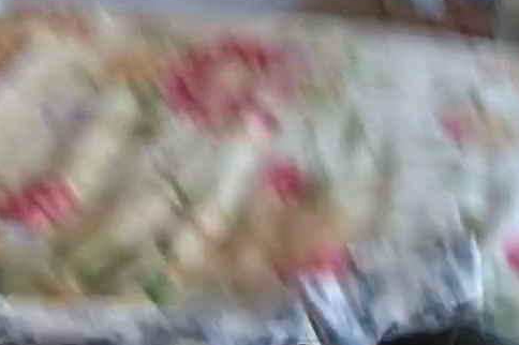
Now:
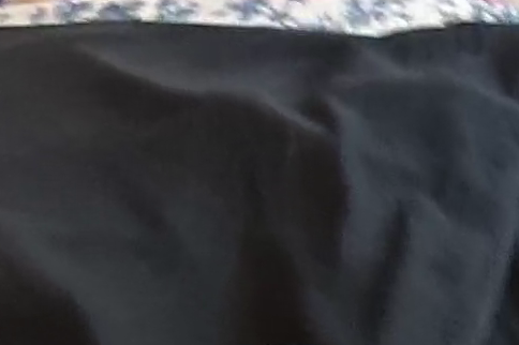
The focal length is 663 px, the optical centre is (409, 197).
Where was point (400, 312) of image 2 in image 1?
out of view
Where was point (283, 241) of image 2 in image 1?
out of view
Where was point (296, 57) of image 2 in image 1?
out of view
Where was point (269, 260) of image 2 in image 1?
out of view
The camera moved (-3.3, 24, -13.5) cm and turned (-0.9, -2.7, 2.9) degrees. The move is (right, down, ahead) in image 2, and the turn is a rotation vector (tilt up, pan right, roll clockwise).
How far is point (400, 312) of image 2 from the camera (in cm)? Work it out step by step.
Match in image 1: out of view, so can't triangulate
Depth: about 20.8 cm
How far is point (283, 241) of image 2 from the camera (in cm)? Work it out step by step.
Match in image 1: out of view, so can't triangulate
Depth: about 24.7 cm
